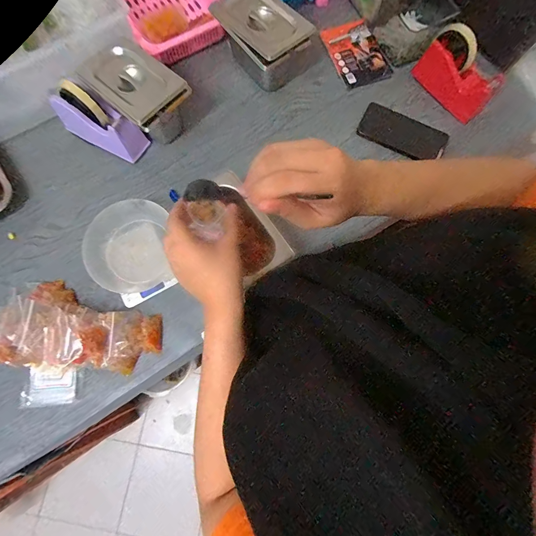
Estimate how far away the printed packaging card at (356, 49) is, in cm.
66.1
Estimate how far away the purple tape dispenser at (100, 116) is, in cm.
56.7
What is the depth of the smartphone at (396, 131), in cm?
62.0
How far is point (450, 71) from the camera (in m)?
0.57
